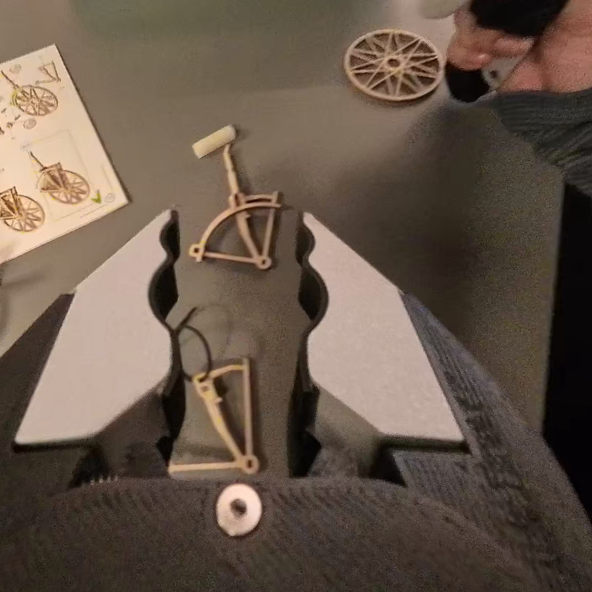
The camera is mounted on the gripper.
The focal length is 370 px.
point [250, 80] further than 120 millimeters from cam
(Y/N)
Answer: Y
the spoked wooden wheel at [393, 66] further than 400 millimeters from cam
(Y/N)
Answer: N
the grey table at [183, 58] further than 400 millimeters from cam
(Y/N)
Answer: N
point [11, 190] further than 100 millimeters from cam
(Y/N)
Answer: Y
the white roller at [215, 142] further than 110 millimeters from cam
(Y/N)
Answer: Y
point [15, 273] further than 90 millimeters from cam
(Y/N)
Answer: Y
